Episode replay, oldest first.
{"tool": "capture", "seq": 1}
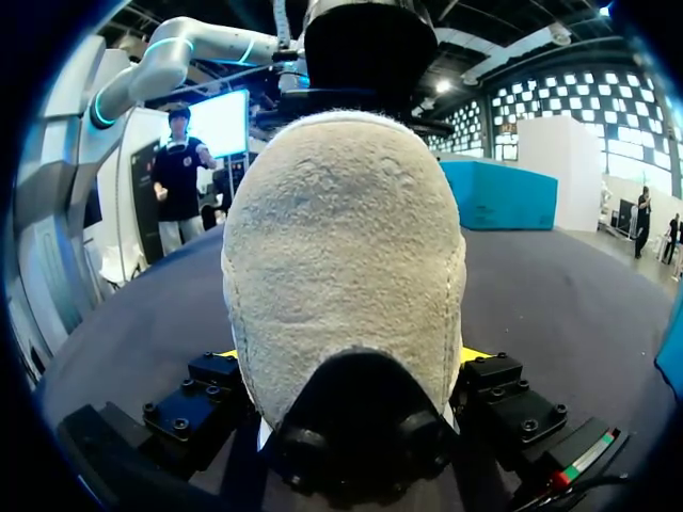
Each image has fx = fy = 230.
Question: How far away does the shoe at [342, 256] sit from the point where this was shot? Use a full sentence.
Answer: The depth of the shoe at [342, 256] is 2.0 inches.

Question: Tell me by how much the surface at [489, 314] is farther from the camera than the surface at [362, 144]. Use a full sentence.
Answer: The depth gap between the surface at [362, 144] and the farther surface at [489, 314] is 4.4 inches.

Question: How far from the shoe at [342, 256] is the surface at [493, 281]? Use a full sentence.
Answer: The distance from the surface at [493, 281] to the shoe at [342, 256] is 8.8 inches.

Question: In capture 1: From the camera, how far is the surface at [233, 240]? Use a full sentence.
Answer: In camera coordinates, the surface at [233, 240] has a depth of 2.2 inches.

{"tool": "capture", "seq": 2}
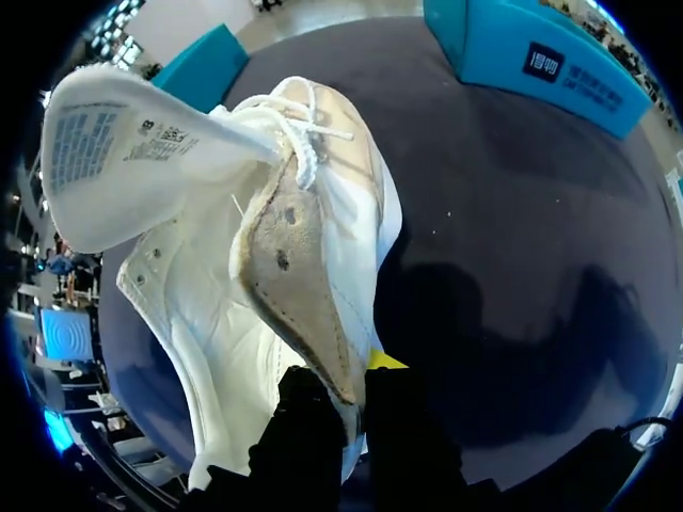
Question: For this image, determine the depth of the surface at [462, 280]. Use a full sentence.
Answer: Judging by eye, the surface at [462, 280] is 6.5 inches from the camera.

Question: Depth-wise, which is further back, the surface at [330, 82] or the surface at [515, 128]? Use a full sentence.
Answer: Depth comparison of the surface at [330, 82] and the surface at [515, 128]: the farther is the surface at [330, 82].

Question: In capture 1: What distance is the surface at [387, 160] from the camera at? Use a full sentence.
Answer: Along the camera's viewing axis, the surface at [387, 160] is 2.0 inches out.

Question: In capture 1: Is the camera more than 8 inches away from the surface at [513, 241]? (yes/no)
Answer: Yes.

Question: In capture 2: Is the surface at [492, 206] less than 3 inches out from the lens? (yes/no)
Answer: No.

